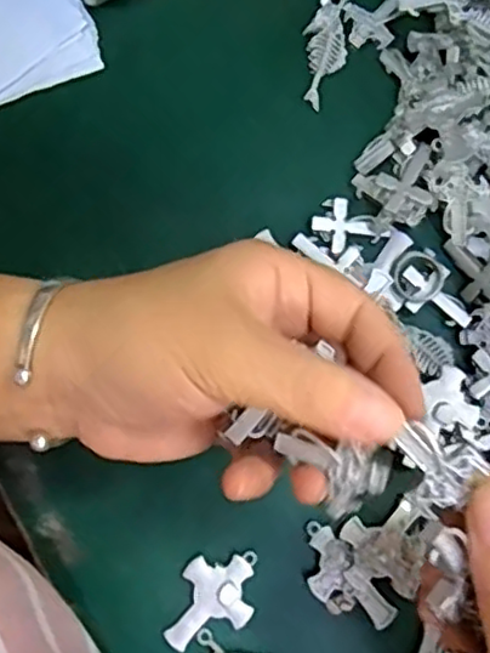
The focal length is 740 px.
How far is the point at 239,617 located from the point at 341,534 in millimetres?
52

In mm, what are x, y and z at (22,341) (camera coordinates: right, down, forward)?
(-69, 4, 231)

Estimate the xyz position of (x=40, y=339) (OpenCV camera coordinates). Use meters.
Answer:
(-0.062, 0.004, 0.229)

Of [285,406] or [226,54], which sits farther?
[226,54]

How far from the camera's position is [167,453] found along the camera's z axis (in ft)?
0.85

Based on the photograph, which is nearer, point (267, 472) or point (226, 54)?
point (267, 472)

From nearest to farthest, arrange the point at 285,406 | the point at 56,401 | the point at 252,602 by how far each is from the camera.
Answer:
the point at 285,406 → the point at 56,401 → the point at 252,602

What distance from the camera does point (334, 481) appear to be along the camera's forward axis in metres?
0.23

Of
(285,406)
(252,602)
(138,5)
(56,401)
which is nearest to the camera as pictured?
(285,406)

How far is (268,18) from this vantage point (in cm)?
33.9

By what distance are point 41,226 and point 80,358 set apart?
0.11 meters

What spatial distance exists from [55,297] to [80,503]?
11.5 cm

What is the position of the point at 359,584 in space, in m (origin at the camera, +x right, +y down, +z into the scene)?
(0.046, 0.103, 0.306)

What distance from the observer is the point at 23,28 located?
33.2 cm

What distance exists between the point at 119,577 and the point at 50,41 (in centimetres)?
23.5

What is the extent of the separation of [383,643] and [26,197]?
0.24 m

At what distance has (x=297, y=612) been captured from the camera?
1.017ft

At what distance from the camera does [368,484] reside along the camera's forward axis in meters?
0.22

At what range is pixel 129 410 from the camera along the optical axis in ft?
0.76

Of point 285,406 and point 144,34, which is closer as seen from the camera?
point 285,406

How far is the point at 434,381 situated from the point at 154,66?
18.9 cm

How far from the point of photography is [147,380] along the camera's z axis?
0.22 m

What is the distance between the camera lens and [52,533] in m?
0.31
